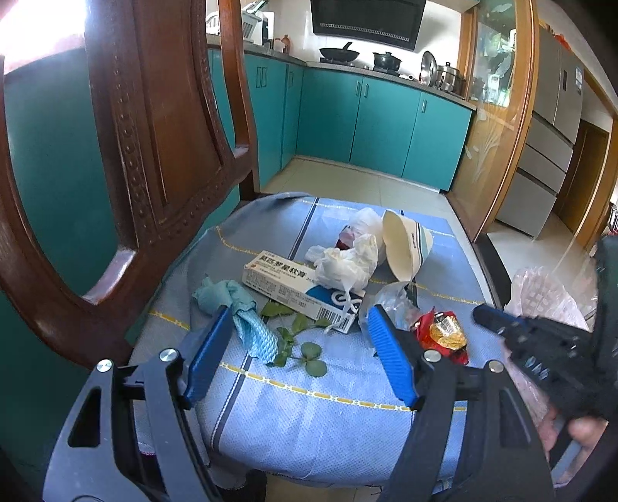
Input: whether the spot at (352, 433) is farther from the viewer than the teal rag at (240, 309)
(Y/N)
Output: N.
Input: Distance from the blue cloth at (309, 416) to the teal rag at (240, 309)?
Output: 11.9cm.
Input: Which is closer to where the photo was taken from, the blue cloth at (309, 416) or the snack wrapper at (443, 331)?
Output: The blue cloth.
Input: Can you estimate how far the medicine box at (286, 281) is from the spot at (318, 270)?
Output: 3.9cm.
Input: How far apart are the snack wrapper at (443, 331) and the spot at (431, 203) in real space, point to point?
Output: 158.6cm.
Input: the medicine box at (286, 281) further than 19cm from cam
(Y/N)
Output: Y.
